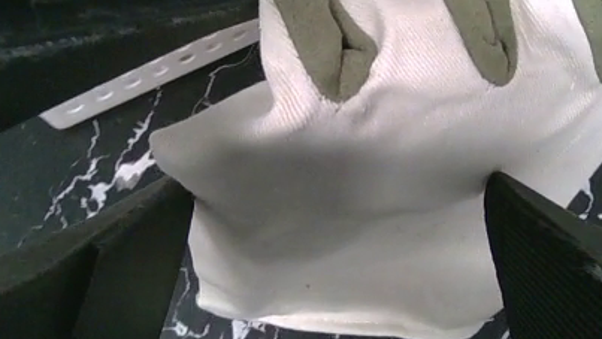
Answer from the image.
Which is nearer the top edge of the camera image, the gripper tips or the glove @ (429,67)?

the glove @ (429,67)

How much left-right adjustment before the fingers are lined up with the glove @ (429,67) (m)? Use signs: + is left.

-0.017

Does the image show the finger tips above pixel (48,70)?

no

